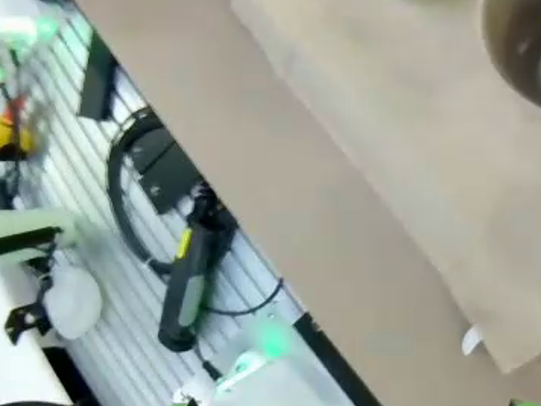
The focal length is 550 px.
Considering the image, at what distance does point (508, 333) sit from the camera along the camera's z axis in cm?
37.1

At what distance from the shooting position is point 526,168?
0.354 meters

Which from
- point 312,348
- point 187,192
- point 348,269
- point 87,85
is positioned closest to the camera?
point 348,269

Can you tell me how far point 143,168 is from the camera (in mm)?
741

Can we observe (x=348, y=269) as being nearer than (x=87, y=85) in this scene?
Yes

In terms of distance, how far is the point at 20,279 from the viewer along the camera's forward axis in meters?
0.911

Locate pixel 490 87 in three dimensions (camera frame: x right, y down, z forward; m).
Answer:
(0.153, -0.086, 0.366)

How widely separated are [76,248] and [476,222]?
675 millimetres

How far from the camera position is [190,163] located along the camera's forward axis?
0.698m

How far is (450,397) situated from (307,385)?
0.242 m

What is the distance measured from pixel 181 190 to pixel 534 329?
478 mm

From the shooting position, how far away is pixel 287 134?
469 millimetres

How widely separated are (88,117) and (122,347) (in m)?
0.355

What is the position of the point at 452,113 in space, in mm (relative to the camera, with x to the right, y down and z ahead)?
(128, -67, 379)

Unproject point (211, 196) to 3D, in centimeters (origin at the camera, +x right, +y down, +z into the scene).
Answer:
(-7.1, -0.8, 67.0)

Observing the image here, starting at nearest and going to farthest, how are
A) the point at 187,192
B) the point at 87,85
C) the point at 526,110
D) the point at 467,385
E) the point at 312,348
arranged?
the point at 526,110 < the point at 467,385 < the point at 312,348 < the point at 187,192 < the point at 87,85

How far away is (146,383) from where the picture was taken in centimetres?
79.7

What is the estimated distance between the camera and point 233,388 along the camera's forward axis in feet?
1.919

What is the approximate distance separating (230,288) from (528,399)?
0.412m

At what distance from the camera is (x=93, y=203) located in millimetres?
827

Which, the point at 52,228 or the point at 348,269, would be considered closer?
the point at 348,269

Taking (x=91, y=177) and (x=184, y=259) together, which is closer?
(x=184, y=259)

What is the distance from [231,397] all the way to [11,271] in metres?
0.559
